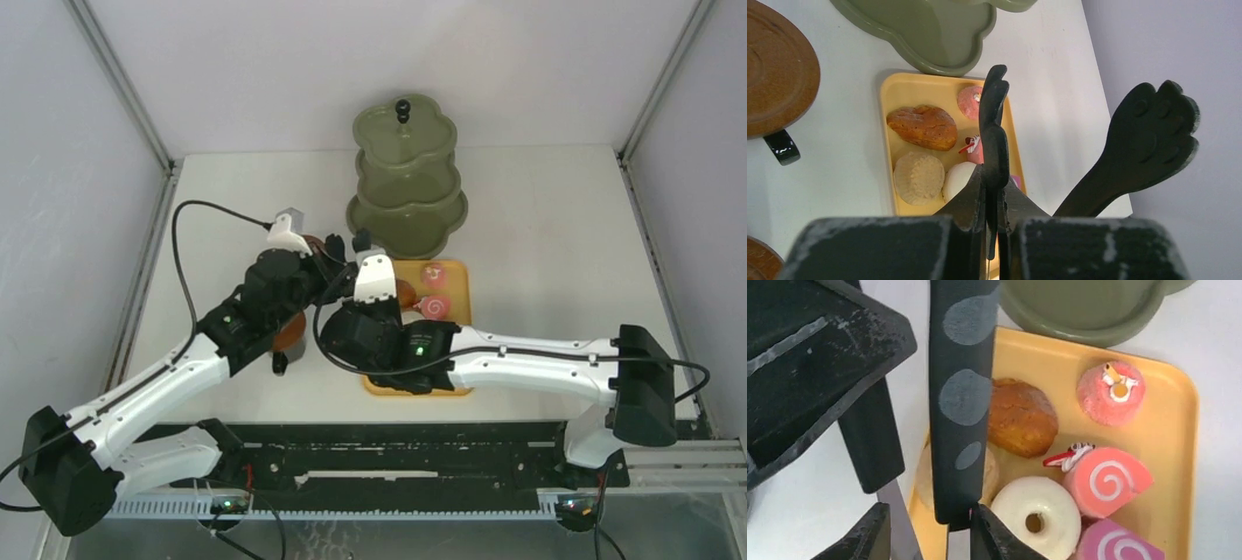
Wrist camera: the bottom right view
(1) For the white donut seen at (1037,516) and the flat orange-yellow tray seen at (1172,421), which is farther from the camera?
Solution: The flat orange-yellow tray
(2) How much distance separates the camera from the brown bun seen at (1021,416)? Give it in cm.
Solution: 35.8 cm
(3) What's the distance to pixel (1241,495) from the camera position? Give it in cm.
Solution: 39.1 cm
